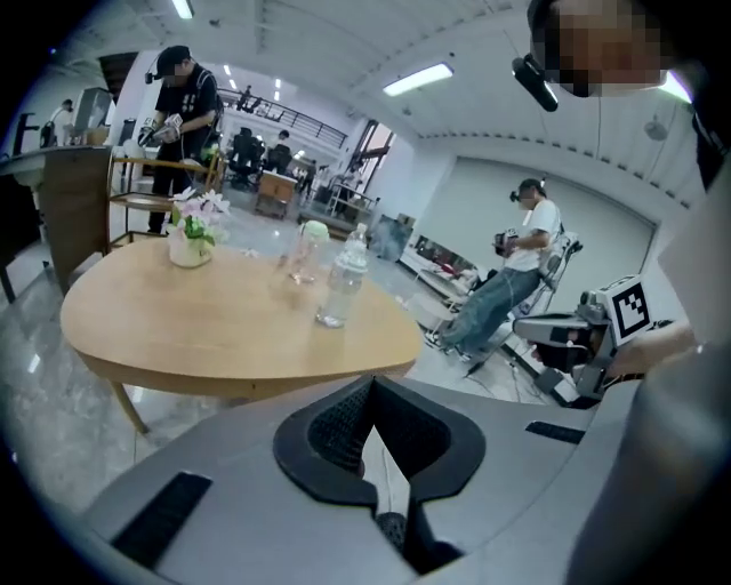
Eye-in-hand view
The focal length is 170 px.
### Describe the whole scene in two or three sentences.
A wide-angle view shows a bright, spacious indoor room with a light wooden table holding a pot of pink and white flowers and some clear containers. Several people are around the room, including one in dark clothes and a cap on the left and one in a white T-shirt and jeans on the right, both holding devices. Part of a grey gripper device fills the foreground, and another person is close to the camera at the upper right.

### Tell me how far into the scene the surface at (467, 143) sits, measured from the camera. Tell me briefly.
It's about 2.28 m away.

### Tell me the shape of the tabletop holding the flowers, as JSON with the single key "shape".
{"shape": "rounded, roughly oval"}

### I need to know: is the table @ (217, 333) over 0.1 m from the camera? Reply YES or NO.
YES

